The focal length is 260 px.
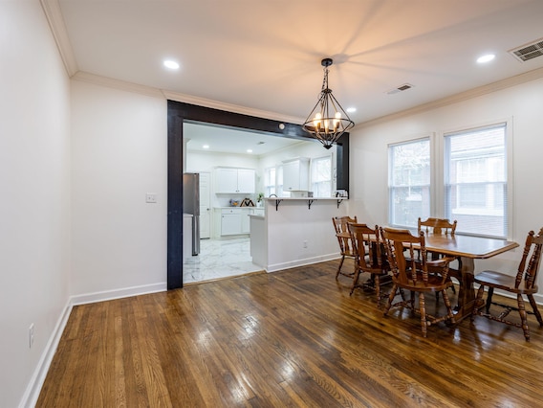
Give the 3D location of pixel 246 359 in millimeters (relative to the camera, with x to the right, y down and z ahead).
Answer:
(-193, 1220, 2063)

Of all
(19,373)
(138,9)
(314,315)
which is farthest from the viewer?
(314,315)

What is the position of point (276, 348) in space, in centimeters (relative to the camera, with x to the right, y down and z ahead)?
(5, 122, 221)

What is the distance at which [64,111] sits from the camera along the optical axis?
9.52 feet

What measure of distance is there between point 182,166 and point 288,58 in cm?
203

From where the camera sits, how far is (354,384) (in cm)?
175

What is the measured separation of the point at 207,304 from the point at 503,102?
457 centimetres

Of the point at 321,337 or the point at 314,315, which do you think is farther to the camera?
the point at 314,315

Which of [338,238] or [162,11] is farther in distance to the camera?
[338,238]

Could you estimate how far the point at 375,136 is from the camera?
16.4 ft

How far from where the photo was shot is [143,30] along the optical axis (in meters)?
2.45

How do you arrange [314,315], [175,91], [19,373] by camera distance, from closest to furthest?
1. [19,373]
2. [314,315]
3. [175,91]

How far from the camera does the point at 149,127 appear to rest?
3646 mm

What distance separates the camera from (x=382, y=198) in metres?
4.86

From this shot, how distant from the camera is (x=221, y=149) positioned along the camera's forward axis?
8206mm

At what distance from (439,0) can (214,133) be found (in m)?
4.91

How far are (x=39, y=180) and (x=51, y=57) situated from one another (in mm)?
1167

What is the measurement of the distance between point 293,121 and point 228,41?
2.51 m

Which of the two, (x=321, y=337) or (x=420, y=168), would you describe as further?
(x=420, y=168)

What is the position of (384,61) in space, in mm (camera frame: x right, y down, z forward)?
(1279, -1593, 2879)

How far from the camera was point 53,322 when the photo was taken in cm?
234

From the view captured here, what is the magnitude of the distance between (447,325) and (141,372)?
2.77 meters

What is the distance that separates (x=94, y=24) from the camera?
2.39 m
